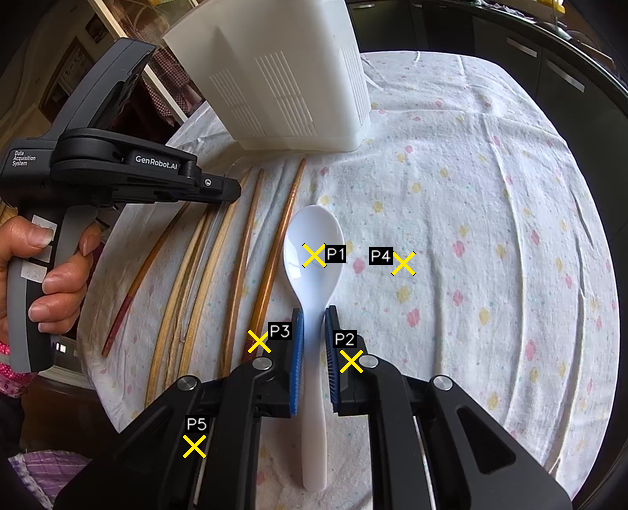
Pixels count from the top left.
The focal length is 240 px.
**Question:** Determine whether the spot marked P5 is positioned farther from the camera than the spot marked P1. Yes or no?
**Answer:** No.

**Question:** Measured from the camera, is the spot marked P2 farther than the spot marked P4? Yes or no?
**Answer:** No.

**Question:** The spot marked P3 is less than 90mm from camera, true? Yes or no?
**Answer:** No.

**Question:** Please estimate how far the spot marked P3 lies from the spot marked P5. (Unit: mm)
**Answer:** Approximately 86mm.

